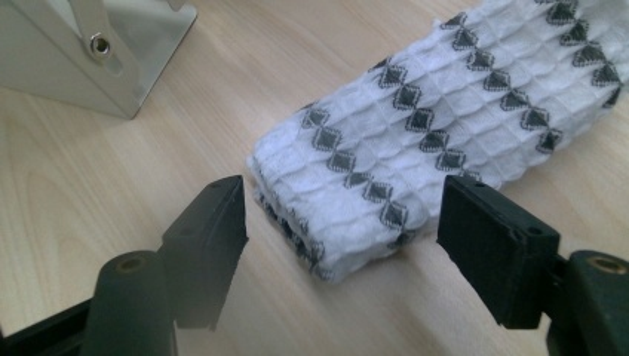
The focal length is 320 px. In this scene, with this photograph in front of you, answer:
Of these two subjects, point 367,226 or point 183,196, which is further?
point 183,196

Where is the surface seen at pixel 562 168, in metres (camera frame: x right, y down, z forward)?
(0.110, -0.004, 0.142)

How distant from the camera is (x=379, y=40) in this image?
0.585ft

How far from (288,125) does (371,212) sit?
0.160 feet

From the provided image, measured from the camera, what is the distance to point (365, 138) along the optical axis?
12.8 cm

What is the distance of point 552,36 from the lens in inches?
5.04

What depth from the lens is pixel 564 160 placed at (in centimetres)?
14.3

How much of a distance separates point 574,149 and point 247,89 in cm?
15.9

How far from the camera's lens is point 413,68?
13.2 centimetres

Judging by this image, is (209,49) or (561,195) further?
(209,49)

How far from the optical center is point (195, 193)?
147 mm

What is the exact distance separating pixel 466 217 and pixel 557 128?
0.076m

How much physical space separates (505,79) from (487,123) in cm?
2.1

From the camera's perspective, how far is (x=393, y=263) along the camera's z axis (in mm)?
130

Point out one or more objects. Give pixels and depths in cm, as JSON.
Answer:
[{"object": "folded cloth", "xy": [436, 140], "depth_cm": 12.9}]

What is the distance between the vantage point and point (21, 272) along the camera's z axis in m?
0.138

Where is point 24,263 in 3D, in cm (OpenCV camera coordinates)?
(-12.6, 3.7, 13.9)

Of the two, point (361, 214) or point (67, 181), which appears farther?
point (67, 181)
